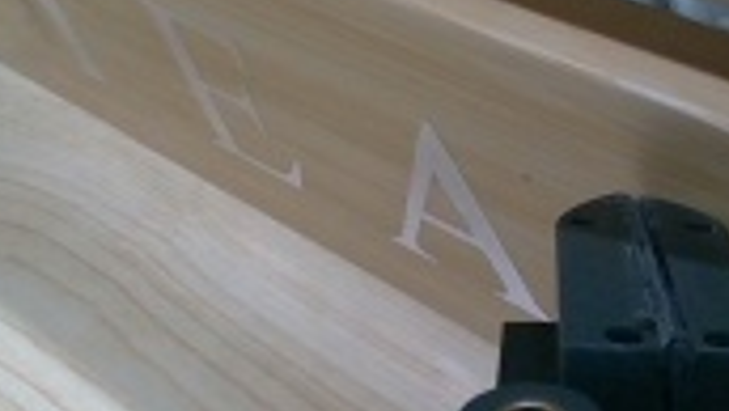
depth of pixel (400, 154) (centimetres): 13.6
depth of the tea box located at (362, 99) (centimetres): 13.3
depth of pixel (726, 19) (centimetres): 9.2
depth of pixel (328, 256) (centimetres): 18.5
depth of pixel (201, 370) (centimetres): 17.5
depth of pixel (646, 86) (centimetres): 9.0
